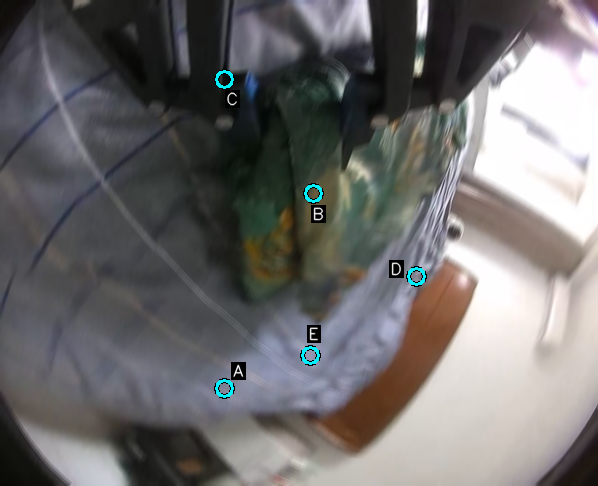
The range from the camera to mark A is 217 millimetres.
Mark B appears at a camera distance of 105 millimetres.
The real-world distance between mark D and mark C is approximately 1525 millimetres.
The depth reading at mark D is 1329 millimetres.
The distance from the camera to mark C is 61 millimetres.
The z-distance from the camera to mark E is 452 millimetres.
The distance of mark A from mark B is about 260 millimetres.
